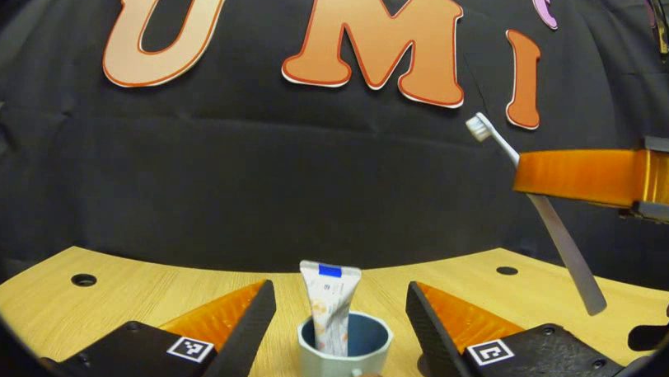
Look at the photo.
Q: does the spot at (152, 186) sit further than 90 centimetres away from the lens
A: no
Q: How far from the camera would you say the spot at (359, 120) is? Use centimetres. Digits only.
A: 46.7
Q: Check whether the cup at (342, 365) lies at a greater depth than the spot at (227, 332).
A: yes
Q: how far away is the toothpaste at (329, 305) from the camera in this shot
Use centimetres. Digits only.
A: 17.5
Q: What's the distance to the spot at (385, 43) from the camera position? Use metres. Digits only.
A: 0.432
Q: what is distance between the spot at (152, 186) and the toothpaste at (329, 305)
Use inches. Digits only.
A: 16.9
